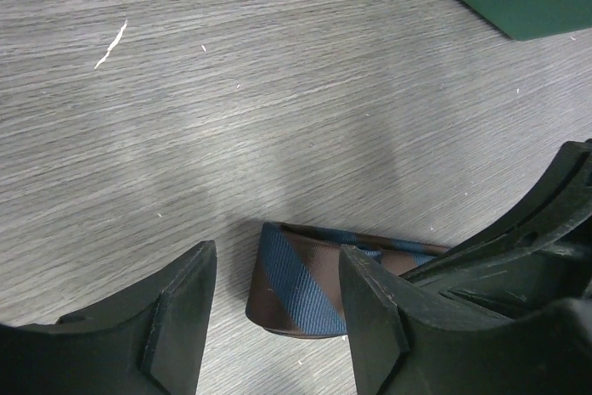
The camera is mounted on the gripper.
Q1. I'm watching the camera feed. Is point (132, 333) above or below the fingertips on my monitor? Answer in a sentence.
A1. In the image, point (132, 333) is below the fingertips.

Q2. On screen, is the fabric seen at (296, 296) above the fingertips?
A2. No.

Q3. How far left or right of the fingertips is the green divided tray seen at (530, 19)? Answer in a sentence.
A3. The horizontal offset in the image from the tool tip to the green divided tray is 178 millimetres right.

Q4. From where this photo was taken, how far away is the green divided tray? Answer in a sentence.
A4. Measured from the camera, the green divided tray is 255 millimetres away.

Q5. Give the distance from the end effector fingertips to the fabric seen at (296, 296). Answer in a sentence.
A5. The distance from the fingertips to the fabric is 44 millimetres.

